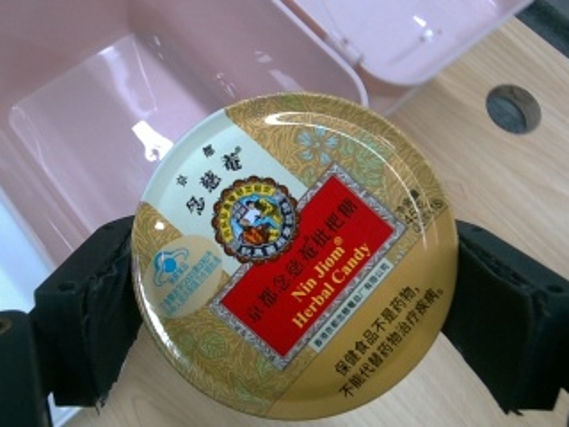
Q1. Say the depth of point (134, 64).
A. 308 mm
B. 590 mm
A1. A

Q2. Compute the norm of the vector from point (88, 29) to point (360, 63).
A. 307 mm
B. 444 mm
C. 213 mm
D. 641 mm
A2. C

Q3. Can you tell how far point (360, 63) is from the camera?
A. 1534 mm
B. 409 mm
C. 211 mm
D. 792 mm
A3. C

Q4. Which is closer: point (178, 96), point (326, 314)?
A. point (326, 314)
B. point (178, 96)
A4. A

Q5. Find how much deeper point (491, 225) is than point (8, 80) in this image.
A. 54 mm
B. 38 mm
A5. A

Q6. Is the gap between the camera and point (88, 29) smaller than 170 mm?
A. No
B. Yes
A6. A

Q7. Next, the distance between point (134, 64) and point (8, 80).
A. 350 mm
B. 180 mm
C. 93 mm
A7. C

Q8. how far between point (326, 314) and point (491, 225)
A. 1781 mm
B. 284 mm
C. 524 mm
D. 966 mm
A8. B

